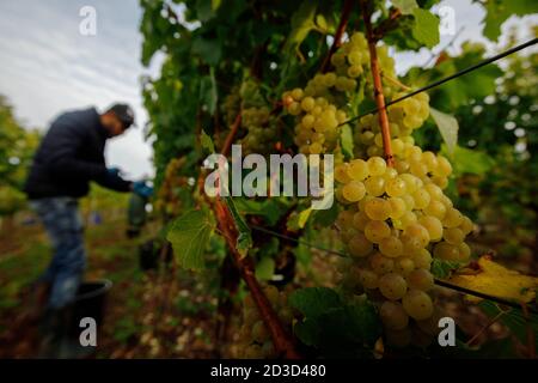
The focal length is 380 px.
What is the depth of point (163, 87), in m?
1.537
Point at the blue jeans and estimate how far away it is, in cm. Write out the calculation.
Pixel: (63, 248)
Opposite edges: (59, 198), (66, 304)
Size in pixels = sqrt((66 - 59)^2 + (304 - 198)^2) = 106 px
Actual size ≈ 64.4 cm
Distance = focal length * actual size / size in pixels = 380 * 64.4 / 106 = 230.9 cm
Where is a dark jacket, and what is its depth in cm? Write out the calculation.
Pixel: (72, 158)
Opposite edges: (40, 198), (99, 120)
Size in pixels = sqrt((99 - 40)^2 + (198 - 120)^2) = 98 px
Actual size ≈ 59.3 cm
Distance = focal length * actual size / size in pixels = 380 * 59.3 / 98 = 229.9 cm
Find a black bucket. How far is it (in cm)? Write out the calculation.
Pixel: (89, 304)
Opposite edges: (71, 336), (104, 279)
Size in pixels = sqrt((104 - 71)^2 + (336 - 279)^2) = 66 px
Actual size ≈ 40.6 cm
Distance = focal length * actual size / size in pixels = 380 * 40.6 / 66 = 233.8 cm
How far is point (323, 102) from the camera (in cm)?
85.4
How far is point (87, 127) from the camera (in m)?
2.407
